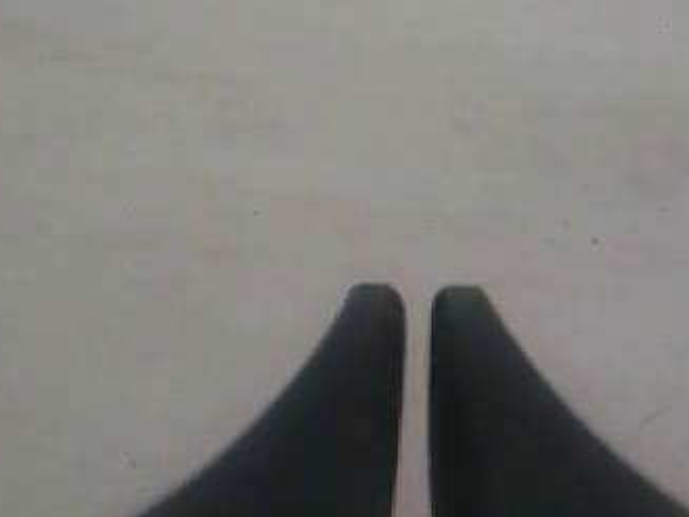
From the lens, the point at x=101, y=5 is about 16.2 in away.
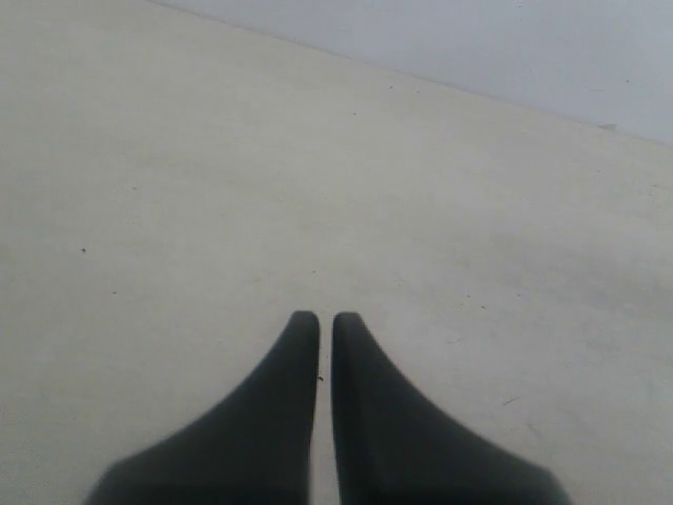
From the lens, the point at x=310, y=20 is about 23.9 in away.
